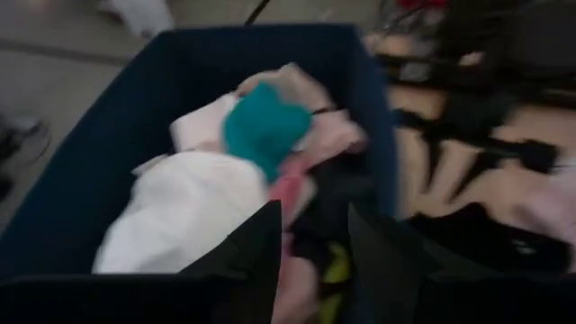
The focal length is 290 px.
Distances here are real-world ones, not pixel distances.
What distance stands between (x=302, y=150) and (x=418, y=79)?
432mm

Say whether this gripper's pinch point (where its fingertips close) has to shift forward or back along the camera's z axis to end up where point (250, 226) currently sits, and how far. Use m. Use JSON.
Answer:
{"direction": "back", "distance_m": 0.027}

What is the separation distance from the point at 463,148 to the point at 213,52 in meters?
0.34

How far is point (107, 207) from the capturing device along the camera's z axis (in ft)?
0.97

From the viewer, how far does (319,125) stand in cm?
32.3

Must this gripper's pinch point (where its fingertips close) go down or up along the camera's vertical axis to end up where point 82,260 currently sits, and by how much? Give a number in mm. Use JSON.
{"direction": "down", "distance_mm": 68}

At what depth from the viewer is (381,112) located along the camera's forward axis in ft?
0.85

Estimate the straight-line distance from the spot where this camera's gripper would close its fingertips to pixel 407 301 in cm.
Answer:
4.8

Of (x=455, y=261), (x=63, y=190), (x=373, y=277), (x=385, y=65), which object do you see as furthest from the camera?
(x=385, y=65)

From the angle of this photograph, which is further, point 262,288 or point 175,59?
point 175,59

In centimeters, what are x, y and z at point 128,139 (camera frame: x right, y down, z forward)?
(-18.3, -2.9, 32.7)

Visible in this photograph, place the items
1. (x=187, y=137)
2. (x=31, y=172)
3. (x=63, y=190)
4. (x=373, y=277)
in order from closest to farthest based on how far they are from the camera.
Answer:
1. (x=373, y=277)
2. (x=63, y=190)
3. (x=187, y=137)
4. (x=31, y=172)

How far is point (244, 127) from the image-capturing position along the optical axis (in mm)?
297

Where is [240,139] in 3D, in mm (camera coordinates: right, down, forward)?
(-50, -27, 294)

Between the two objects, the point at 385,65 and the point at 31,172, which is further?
the point at 31,172

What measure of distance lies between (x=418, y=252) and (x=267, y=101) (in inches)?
10.44

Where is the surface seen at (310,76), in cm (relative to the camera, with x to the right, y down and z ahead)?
(2.8, -12.0, 39.5)

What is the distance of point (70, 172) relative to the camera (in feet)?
0.87

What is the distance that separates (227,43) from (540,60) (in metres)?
0.33

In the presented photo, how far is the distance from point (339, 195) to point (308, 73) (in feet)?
0.63

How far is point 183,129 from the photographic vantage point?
335 mm

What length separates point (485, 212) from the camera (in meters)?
0.42

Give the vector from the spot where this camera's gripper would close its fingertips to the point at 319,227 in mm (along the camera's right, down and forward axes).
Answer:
(17, 39, 164)

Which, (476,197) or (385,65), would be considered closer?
(476,197)

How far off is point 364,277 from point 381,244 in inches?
0.79

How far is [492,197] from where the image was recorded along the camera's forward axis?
42.7 cm

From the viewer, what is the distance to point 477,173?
1.141 ft
